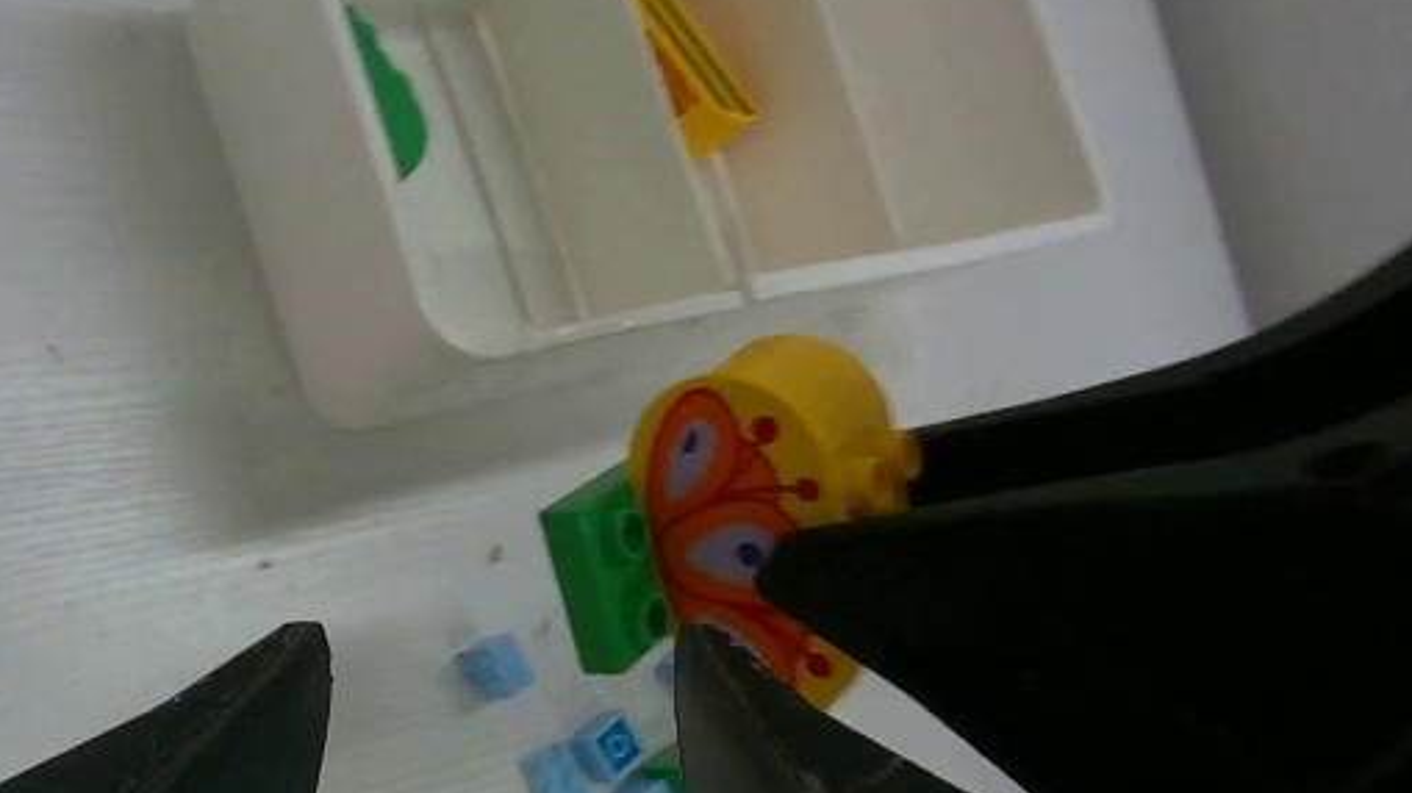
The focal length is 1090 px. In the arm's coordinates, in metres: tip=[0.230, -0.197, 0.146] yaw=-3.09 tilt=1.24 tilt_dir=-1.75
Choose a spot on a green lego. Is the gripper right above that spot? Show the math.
Green lego: pixel (597, 539)
Going straight down, the gripper lands at: (216, 734)
Gap right in the picture ≈ 0.026 m
Gap up in the picture ≈ 0.024 m
Picture right, in the arm's axes = (cos(yaw), sin(yaw)) = (cos(-3.09), sin(-3.09)) = (-0.999, -0.052)
Picture up, in the arm's axes = (-sin(yaw), cos(yaw)) = (0.052, -0.999)
Move = gap right * picture right + gap up * picture up = 0.026 * (-0.999, -0.052) + 0.024 * (0.052, -0.999) = (-0.025, -0.025) m
Goal = tip + move = (0.230, -0.197) + (-0.025, -0.025) = (0.205, -0.222) m
Length of the move = sqrt((-0.025)^2 + (-0.025)^2) = 0.035 m
Lined up (within 0.02 m)? 0.035 >= 0.02, so no
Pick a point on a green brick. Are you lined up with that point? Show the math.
Green brick: pixel (658, 774)
Going straight down, the gripper lands at: (216, 734)
Gap right in the picture ≈ 0.129 m
Gap up in the picture ≈ -0.008 m
Picture right, in the arm's axes = (cos(yaw), sin(yaw)) = (cos(-3.09), sin(-3.09)) = (-0.999, -0.052)
Picture up, in the arm's axes = (-sin(yaw), cos(yaw)) = (0.052, -0.999)
Move = gap right * picture right + gap up * picture up = 0.129 * (-0.999, -0.052) + (-0.008) * (0.052, -0.999) = (-0.129, 0.001) m
Goal = tip + move = (0.230, -0.197) + (-0.129, 0.001) = (0.101, -0.196) m
Length of the move = sqrt((-0.129)^2 + 0.001^2) = 0.129 m
Lined up (within 0.02 m)? 0.129 >= 0.02, so no
